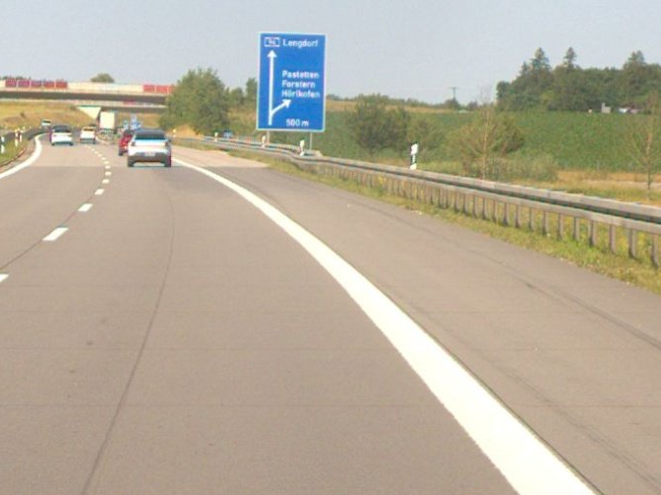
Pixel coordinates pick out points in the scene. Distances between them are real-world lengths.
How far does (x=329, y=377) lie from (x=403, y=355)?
7.46ft

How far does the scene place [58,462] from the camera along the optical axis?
15.6 m

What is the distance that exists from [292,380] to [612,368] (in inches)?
96.0

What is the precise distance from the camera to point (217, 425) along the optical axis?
17441 mm

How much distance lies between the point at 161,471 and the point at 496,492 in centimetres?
165

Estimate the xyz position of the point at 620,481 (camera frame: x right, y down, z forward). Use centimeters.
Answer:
(126, 101, 1472)

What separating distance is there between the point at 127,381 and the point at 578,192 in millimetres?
28896

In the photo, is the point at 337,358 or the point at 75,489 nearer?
the point at 75,489

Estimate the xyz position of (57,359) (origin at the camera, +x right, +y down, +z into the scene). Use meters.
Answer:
(-1.79, 0.74, 22.08)

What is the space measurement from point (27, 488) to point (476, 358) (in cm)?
855

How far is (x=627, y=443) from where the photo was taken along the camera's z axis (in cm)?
1673

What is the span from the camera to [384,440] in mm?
16608

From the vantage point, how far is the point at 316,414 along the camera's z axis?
59.8 ft

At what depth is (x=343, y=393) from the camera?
1932cm

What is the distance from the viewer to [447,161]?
249 feet

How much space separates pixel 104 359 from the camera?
22082 millimetres

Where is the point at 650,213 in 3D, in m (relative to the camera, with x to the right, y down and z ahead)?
(3.84, -0.40, 40.51)

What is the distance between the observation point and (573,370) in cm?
2135

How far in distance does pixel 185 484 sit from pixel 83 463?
118 cm
